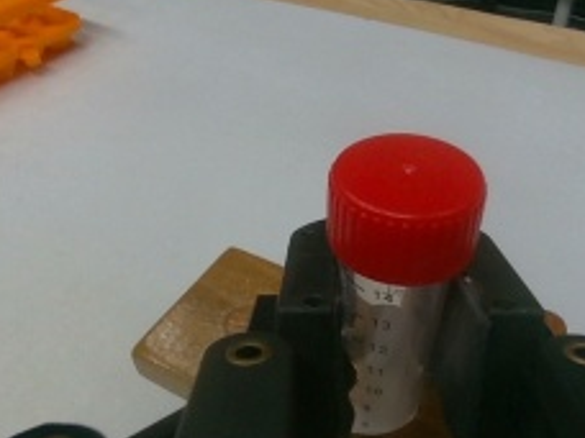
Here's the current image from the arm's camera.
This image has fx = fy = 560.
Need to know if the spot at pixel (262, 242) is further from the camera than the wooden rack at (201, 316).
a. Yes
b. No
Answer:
a.
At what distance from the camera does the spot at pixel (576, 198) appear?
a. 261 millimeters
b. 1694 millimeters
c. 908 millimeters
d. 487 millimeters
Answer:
a.
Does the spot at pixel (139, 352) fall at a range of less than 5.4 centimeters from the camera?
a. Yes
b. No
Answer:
b.
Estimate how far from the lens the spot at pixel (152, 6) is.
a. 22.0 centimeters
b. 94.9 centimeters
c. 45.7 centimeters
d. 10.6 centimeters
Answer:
c.
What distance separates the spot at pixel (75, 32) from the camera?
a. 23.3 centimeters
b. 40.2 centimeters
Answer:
b.
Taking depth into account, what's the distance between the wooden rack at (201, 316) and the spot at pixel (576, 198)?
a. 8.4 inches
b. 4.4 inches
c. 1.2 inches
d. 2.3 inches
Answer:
a.
